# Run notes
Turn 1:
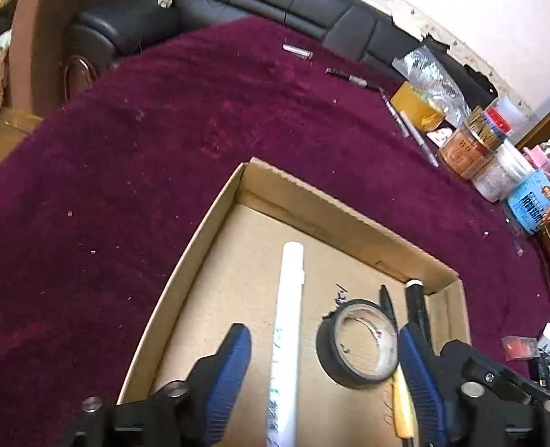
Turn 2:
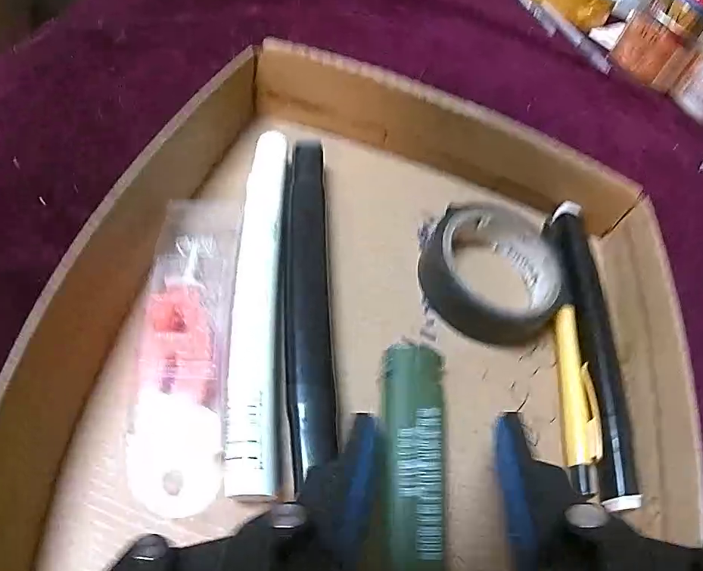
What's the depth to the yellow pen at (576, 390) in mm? 154 mm
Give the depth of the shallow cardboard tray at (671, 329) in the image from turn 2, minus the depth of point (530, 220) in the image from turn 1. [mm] -267 mm
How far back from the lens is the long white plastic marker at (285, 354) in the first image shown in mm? 162 mm
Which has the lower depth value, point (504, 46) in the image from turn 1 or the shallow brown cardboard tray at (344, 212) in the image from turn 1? the shallow brown cardboard tray at (344, 212) in the image from turn 1
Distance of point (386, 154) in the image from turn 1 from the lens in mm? 375 mm
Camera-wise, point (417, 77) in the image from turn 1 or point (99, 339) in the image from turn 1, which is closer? point (99, 339) in the image from turn 1
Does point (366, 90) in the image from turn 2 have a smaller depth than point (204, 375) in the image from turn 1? nope
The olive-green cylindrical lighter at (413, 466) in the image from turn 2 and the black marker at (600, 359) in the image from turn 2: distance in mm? 91 mm
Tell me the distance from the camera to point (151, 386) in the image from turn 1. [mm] 128 mm
